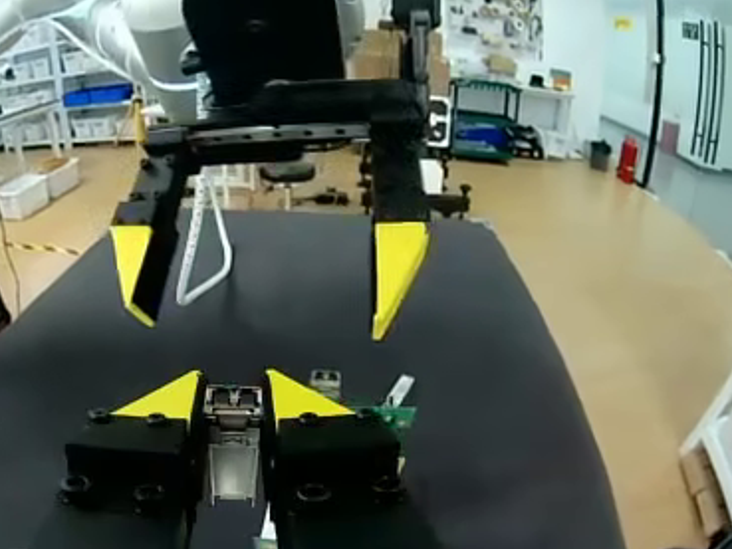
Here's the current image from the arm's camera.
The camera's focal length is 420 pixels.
(1) How far does the spot at pixel (110, 117) lie from the point of view of this shot? Roughly is fine.
Solution: 376 cm
(2) From the camera's point of view, how much farther is the spot at pixel (28, 272) than the spot at pixel (520, 351)? Roughly is fine.
Solution: 126 cm
(3) How far does the camera sit from the spot at pixel (274, 217)? Roughly is fine.
Solution: 73 cm
